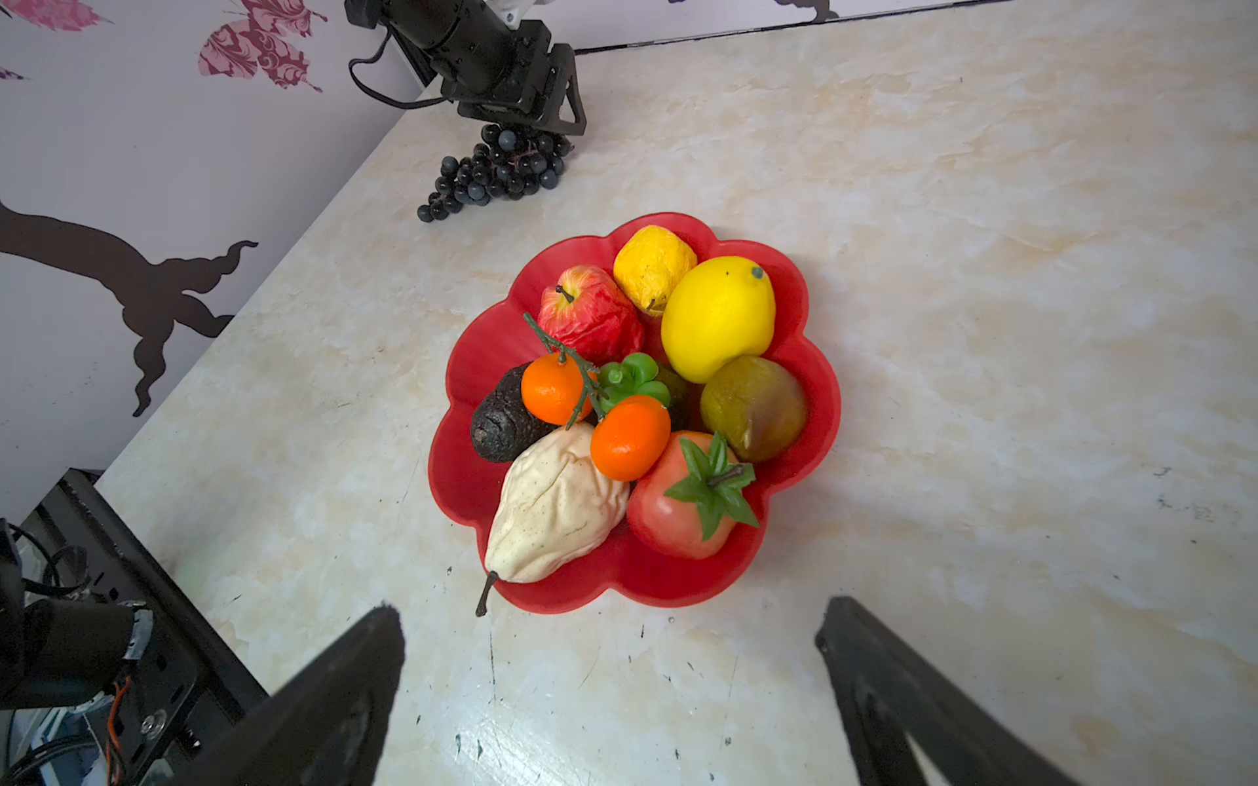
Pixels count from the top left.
Operator: Jaw opening for the big lemon at (723, 309)?
[A] 6.1 in
[B] 2.7 in
[C] 1.8 in
[D] 4.1 in
Robot: [B]
Operator: Ranking the red fruit bowl at (670, 582) and the small lemon at (657, 257) by distance from the camera, which comes out farther?
[A] the red fruit bowl
[B] the small lemon
Robot: [B]
Operator: what depth is the big lemon at (723, 309) at
[A] 9.3 in
[B] 15.4 in
Robot: [A]
